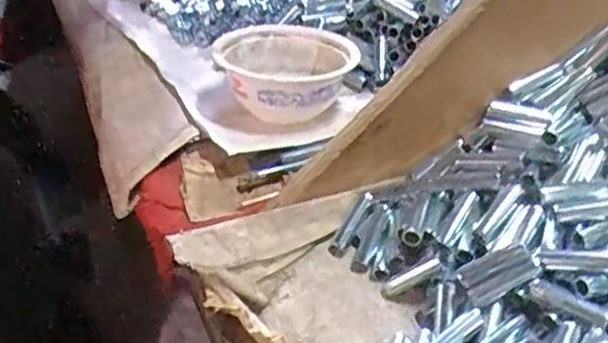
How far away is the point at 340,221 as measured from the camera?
1.443ft

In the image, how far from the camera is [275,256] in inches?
16.66

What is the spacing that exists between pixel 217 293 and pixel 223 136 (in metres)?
0.150

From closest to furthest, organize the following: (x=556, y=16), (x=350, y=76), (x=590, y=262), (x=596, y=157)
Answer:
(x=590, y=262) < (x=596, y=157) < (x=556, y=16) < (x=350, y=76)

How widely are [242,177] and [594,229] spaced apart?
9.43 inches

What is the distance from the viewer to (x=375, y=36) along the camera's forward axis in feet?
1.881

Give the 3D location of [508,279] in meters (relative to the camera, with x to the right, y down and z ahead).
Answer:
(0.117, 0.061, 0.371)

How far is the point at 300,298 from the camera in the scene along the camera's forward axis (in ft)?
1.337

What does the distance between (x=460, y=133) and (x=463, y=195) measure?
5.4cm

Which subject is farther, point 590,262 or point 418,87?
point 418,87

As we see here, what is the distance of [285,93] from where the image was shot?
487 millimetres

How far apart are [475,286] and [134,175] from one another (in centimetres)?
27.2

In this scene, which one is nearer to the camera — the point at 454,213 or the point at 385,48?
the point at 454,213

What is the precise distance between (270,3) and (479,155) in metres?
0.316

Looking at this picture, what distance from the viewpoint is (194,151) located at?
19.73 inches

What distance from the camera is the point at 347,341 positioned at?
38.8 cm

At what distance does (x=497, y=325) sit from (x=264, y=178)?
0.639 ft

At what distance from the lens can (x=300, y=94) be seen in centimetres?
48.6

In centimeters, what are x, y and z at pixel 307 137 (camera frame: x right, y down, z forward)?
(0.3, -2.5, 49.1)

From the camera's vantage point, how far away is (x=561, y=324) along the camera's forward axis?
353 mm

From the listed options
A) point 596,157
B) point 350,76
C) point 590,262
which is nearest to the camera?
point 590,262

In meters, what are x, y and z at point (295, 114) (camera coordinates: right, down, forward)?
(-0.006, -0.044, 0.504)

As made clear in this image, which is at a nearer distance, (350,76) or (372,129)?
(372,129)
